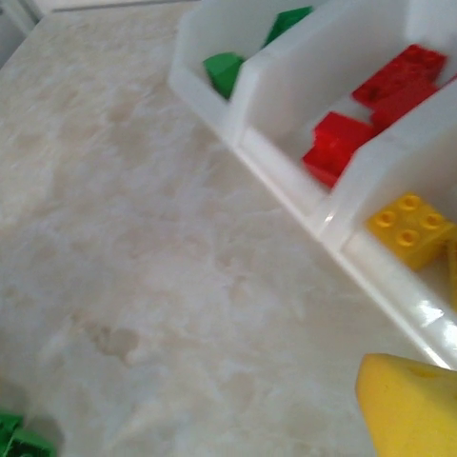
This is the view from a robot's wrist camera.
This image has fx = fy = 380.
Input: What's the left/right, up/down, in/out move that gets the jaws onto the translucent white three-compartment tray located at (270, 157)?
Output: The displacement from the fingertips to the translucent white three-compartment tray located at (270, 157) in the end-effector frame is 7.1 cm right, 0.2 cm up and 20.4 cm forward.
